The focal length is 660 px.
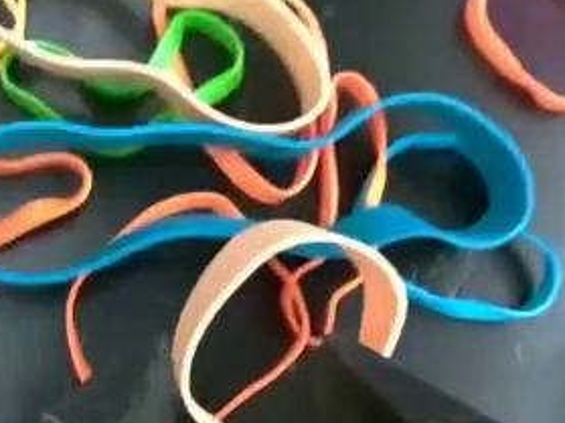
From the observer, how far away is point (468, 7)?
0.23 metres

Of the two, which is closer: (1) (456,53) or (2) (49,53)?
(2) (49,53)

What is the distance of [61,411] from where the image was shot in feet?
0.24

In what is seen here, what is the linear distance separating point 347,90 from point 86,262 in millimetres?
94

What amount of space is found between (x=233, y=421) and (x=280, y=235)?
50mm

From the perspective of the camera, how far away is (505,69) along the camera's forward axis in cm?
22.7

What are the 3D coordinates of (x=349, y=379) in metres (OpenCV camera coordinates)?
(0.009, 0.023, 0.091)

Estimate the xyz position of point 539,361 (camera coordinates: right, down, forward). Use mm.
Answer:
(73, 43, 197)

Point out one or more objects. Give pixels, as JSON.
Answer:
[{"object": "long blue band", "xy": [237, 189]}, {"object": "cream band", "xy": [288, 270]}]

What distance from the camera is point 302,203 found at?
7.29 inches

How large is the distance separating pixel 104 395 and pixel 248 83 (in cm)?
12.9

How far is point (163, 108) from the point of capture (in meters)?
0.18

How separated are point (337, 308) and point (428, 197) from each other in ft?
0.16

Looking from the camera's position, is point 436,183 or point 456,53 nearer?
point 436,183

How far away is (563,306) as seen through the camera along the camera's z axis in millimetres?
206

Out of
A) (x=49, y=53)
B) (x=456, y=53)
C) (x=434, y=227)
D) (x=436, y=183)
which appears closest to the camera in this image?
(x=49, y=53)

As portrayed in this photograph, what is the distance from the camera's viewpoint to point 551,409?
0.631ft

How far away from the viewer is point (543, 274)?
0.674ft
